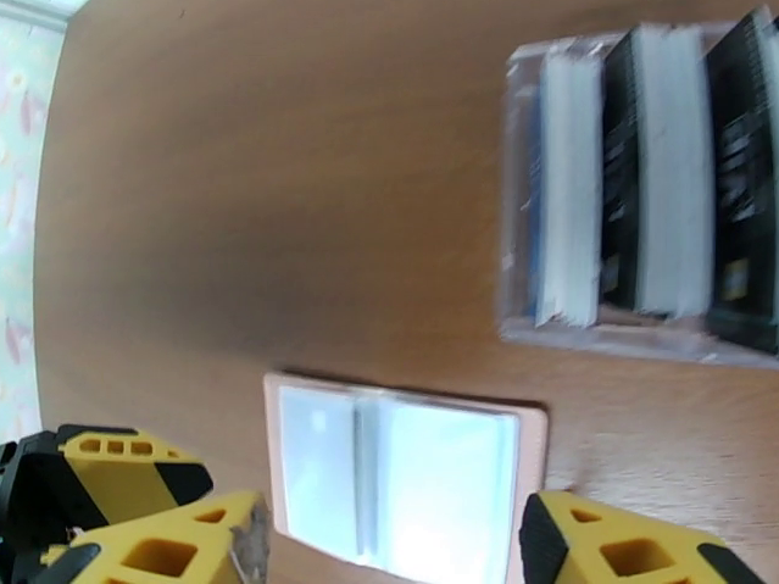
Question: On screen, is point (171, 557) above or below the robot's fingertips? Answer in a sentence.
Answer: In the picture, point (171, 557) is below the robot's fingertips.

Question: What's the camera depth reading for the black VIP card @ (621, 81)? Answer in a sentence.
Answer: I'd estimate 14.9 centimeters.

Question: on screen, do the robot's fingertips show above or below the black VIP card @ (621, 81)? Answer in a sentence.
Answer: In the 2D image, the robot's fingertips are below the black VIP card @ (621, 81).

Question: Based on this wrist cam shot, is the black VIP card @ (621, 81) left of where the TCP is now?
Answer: no

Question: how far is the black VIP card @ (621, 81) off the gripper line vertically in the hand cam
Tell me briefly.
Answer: Should be 6.3 centimeters up.

